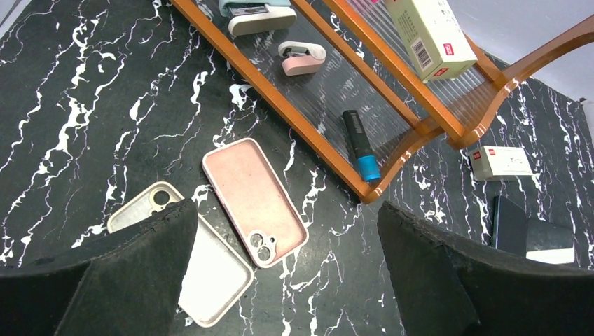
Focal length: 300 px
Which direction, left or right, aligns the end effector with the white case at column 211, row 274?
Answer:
Left, no doubt.
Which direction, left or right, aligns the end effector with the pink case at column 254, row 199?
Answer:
Left, no doubt.
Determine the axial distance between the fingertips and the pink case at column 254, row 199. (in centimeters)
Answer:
Estimated 12.4 cm.
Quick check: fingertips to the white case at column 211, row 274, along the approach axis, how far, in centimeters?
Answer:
Around 4.0 cm forward.
